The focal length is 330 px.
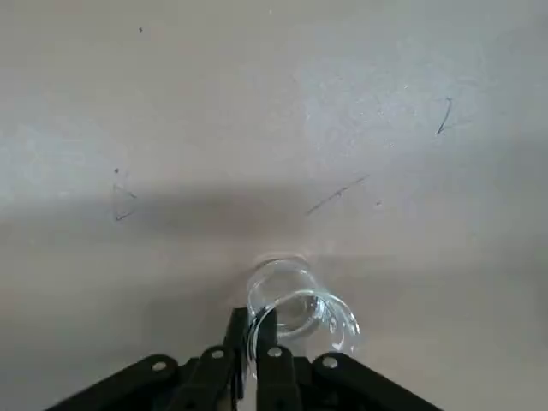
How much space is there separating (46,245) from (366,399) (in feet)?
0.67

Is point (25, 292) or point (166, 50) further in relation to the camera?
point (25, 292)

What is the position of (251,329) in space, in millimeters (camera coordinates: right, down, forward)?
(-11, 54, 147)

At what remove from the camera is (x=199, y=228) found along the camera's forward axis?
19.9 centimetres

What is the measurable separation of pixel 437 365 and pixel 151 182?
0.677 ft

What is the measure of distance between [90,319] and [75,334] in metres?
0.01

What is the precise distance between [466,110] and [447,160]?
0.03 meters

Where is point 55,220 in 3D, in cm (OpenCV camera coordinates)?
(-13.5, 0.8, 20.2)

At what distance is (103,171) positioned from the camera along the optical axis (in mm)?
197

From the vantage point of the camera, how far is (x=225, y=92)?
0.19 m

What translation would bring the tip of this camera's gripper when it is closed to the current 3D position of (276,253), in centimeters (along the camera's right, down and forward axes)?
(0.9, -2.7, 4.3)

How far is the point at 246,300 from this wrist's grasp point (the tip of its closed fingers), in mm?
49

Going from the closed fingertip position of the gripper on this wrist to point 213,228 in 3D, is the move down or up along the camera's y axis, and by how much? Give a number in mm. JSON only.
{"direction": "up", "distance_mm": 42}

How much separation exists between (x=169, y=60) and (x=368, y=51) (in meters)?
0.11

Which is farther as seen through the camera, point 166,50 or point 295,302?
point 295,302

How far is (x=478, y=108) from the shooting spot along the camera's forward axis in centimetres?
18.3

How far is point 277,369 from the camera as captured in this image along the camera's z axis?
3.92 inches

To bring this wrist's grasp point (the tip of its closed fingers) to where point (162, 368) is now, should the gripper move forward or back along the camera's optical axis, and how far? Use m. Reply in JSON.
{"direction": "back", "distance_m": 0.054}

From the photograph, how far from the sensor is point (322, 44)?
0.599 ft

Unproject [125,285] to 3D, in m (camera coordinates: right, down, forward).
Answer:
(-0.093, 0.049, 0.205)

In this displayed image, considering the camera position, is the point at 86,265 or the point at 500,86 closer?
the point at 500,86

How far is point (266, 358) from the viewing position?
0.11m

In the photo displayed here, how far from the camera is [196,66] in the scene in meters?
0.19

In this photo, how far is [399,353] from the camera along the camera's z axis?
0.20 m
